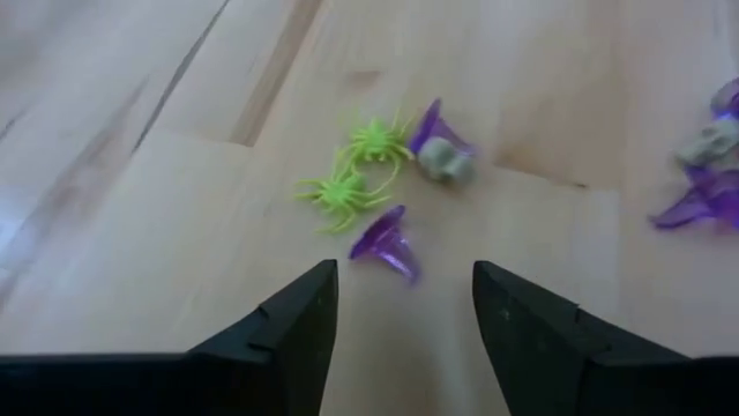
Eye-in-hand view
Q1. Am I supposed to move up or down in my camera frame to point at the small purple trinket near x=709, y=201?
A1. Up.

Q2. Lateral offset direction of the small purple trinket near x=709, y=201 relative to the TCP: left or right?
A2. Right.

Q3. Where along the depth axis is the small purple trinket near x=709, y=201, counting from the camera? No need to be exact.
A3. 5 in.

